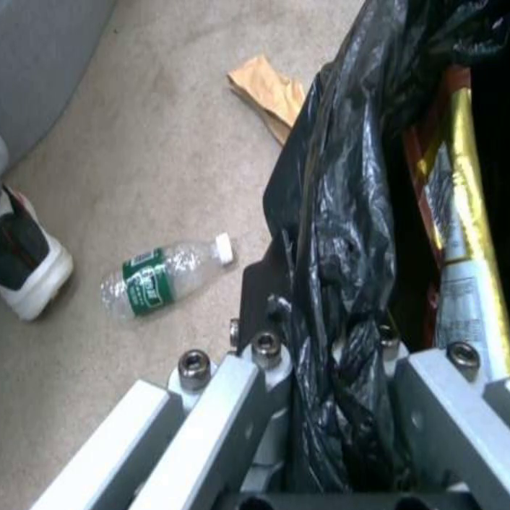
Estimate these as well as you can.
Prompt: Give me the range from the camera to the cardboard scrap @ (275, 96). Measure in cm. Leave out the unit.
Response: 57.9

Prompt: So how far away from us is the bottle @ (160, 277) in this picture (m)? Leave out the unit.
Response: 0.458

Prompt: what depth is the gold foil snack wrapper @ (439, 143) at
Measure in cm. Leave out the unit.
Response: 14.6

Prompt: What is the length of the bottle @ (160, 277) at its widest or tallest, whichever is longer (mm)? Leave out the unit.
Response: 178

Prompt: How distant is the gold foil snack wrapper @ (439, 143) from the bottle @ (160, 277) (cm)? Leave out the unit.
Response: 37.4

